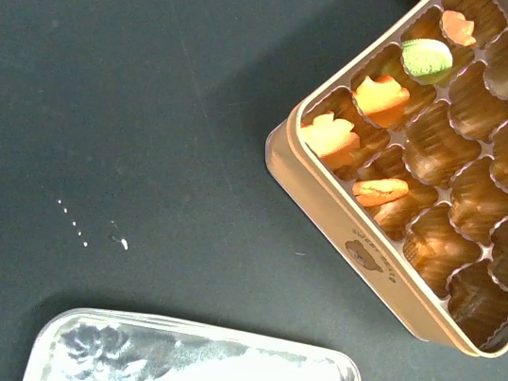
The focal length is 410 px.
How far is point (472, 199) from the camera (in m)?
0.26
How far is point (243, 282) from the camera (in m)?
0.25
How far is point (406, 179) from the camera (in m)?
0.24
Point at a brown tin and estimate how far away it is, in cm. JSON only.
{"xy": [470, 260], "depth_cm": 23.8}
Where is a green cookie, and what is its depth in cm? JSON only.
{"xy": [426, 52], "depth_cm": 24.5}
